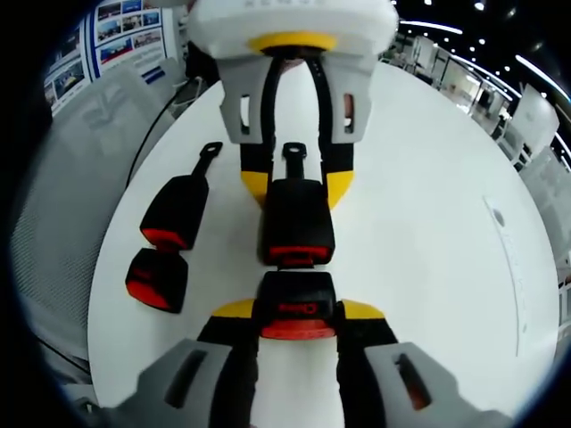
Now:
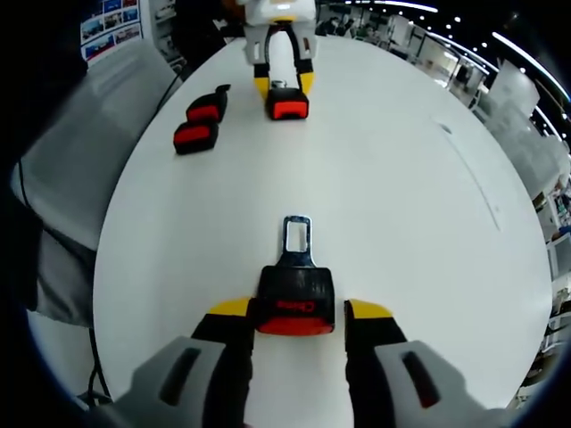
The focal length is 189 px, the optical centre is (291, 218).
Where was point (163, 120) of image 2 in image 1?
[135, 199]
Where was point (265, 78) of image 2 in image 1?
[260, 172]
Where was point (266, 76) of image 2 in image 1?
[263, 167]
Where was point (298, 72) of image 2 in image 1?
[326, 168]
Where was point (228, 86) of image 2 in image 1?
[219, 148]
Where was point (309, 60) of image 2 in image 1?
[349, 145]
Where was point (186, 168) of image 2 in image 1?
[153, 323]
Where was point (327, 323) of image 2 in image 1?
on the gripper
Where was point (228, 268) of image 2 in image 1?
out of view
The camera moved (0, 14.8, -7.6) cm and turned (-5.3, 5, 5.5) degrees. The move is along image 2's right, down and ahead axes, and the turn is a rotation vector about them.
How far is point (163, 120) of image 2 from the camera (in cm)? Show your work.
Match in image 1: (135, 199)
Lens distortion: too large to triangulate
Depth by eye ≈ 23.7 cm
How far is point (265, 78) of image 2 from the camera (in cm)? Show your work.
Match in image 1: (260, 172)
Lens distortion: too large to triangulate
Depth by eye ≈ 20.0 cm
